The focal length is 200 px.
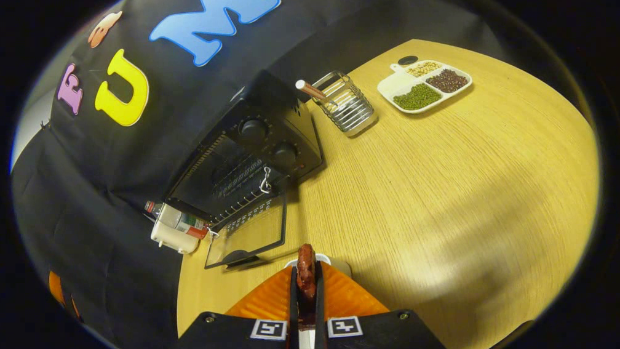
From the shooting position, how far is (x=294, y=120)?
0.33 m

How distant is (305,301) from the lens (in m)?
0.09

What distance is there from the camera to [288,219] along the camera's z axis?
0.33 metres

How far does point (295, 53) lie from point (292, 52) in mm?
11

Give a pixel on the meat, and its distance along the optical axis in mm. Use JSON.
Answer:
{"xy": [306, 271], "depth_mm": 105}

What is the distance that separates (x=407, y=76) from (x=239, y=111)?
11.87 inches

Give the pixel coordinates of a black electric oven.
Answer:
[251,155]

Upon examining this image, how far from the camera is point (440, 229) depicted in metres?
0.16

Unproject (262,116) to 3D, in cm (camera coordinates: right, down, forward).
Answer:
(-6.5, -9.2, 25.7)

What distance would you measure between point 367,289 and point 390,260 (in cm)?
4.4

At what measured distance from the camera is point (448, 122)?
215mm

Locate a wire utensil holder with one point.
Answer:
[345,103]

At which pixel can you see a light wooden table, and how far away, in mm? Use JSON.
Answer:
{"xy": [460, 192], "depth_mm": 163}

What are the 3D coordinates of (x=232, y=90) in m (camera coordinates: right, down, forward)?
(-0.233, -0.297, 0.526)

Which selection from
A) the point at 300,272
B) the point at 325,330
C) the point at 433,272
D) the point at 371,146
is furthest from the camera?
the point at 371,146

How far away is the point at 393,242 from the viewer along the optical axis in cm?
18.8

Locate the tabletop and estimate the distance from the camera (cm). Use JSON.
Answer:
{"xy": [460, 167], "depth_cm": 17.7}

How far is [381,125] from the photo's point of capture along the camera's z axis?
30.7cm

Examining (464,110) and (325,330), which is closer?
(325,330)

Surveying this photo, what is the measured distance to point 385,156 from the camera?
0.880ft

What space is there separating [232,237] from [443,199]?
1.391ft

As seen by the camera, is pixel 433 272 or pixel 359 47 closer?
pixel 433 272
